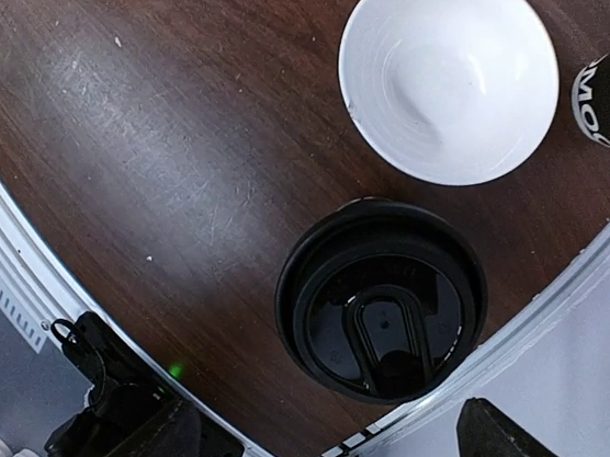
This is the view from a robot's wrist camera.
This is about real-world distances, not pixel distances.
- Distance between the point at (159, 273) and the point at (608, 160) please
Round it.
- 36cm
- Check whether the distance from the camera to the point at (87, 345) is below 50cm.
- yes
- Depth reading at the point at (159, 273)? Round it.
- Estimated at 28cm.
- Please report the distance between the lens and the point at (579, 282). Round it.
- It's 26cm away.
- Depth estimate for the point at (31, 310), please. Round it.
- Its depth is about 31cm.
